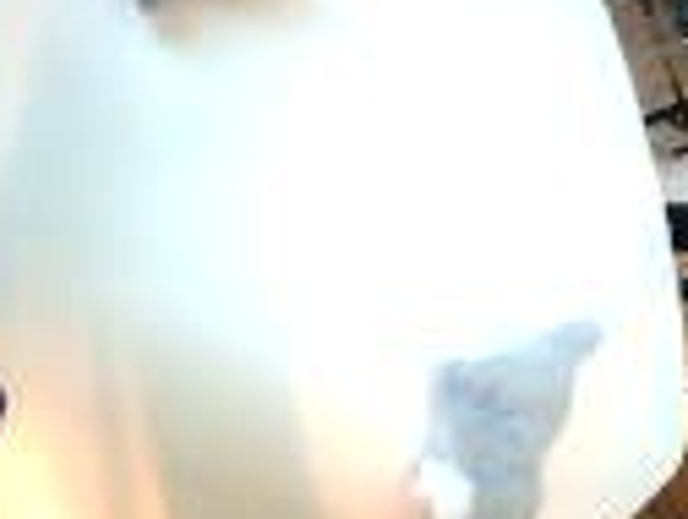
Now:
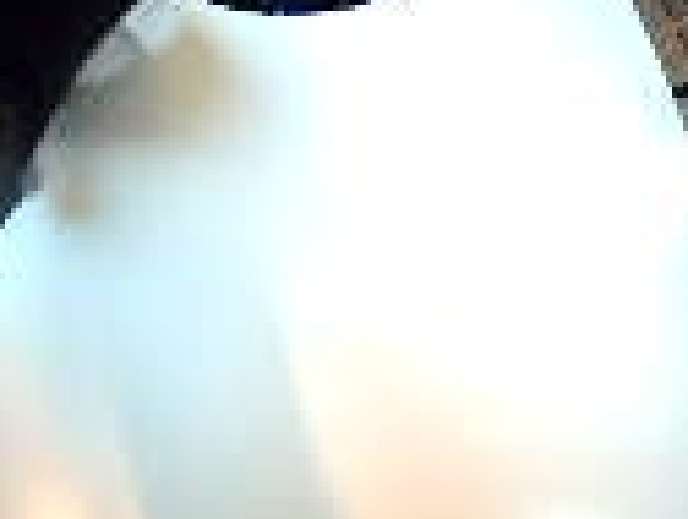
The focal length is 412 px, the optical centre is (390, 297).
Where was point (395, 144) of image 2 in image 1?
[396, 60]
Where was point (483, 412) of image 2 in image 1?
[444, 259]
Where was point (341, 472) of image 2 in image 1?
[330, 266]
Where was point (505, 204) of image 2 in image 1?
[473, 120]
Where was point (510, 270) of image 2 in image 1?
[473, 165]
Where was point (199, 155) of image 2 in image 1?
[261, 34]
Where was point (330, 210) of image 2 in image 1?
[345, 88]
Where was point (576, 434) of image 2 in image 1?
[521, 308]
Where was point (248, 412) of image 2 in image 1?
[270, 200]
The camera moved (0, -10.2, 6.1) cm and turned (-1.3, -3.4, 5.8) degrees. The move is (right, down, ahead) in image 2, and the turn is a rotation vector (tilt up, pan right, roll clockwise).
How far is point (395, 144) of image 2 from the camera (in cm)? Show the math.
Same point in image 1: (396, 60)
Lens distortion: too large to triangulate
Depth ≈ 21.9 cm
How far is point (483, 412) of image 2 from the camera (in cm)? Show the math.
Same point in image 1: (444, 259)
Lens distortion: small
Without the rotation = (444, 259) rotated by (1.3, 3.4, -5.8) degrees = (465, 243)
Disparity in y = 243 - 412 = -169 px
Pixels from centre = 243 - 297 = -54 px
Depth = (focal length · move down - pixels from centre · move ahead) / disparity = (412 · (-10.2) - (-54) · 6.1) / (-169) = (-4202.4 - (-329.4)) / (-169) = -3873 / (-169) = 22.9 cm
